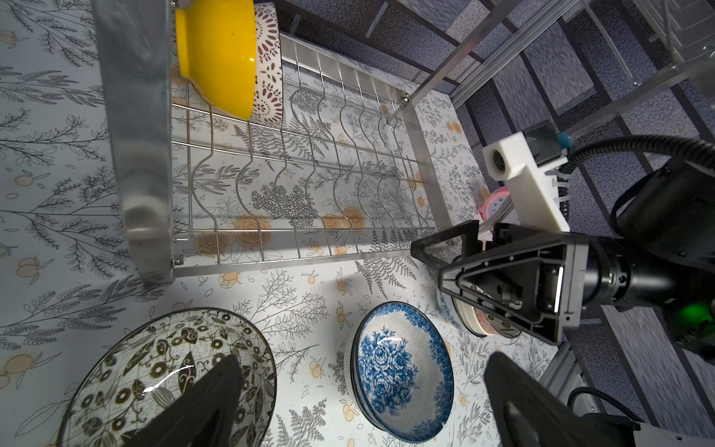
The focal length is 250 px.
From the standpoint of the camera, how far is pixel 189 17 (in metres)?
0.214

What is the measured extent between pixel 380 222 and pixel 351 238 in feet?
0.223

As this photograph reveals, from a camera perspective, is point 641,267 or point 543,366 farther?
point 543,366

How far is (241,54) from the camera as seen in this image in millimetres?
219

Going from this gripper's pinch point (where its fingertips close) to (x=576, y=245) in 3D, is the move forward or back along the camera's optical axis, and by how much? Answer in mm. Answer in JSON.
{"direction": "forward", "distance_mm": 53}

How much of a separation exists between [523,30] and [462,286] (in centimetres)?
80.3

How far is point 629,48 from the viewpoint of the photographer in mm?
540

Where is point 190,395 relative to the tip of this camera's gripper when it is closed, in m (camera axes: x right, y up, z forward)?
(-0.050, 0.003, -0.022)

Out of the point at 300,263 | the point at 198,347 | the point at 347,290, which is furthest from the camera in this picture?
the point at 347,290

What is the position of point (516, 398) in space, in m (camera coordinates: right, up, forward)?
(0.047, -0.049, 0.075)

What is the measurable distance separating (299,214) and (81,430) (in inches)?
9.37

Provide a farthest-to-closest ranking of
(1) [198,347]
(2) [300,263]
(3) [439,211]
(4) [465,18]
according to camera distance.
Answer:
(4) [465,18], (3) [439,211], (2) [300,263], (1) [198,347]

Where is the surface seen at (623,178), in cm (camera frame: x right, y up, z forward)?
(58.4, 9.2, 55.8)

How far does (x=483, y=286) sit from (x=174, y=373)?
249 millimetres

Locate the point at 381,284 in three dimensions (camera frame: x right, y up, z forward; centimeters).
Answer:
(3.0, -8.6, 37.0)

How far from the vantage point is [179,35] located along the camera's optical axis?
0.214m

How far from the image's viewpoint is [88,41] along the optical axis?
0.261m

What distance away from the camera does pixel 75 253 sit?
202 mm

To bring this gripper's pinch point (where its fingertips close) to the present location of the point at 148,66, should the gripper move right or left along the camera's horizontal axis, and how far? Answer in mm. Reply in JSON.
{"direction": "left", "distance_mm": 77}

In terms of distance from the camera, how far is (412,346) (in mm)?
306

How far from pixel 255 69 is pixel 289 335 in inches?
9.88

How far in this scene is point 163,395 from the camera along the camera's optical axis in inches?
7.66

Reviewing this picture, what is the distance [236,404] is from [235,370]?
0.017m

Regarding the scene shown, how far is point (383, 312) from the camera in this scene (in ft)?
0.936

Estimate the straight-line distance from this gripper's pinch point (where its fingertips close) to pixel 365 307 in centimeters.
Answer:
25.2

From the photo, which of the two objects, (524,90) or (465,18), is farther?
(524,90)

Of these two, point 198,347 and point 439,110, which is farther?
point 439,110
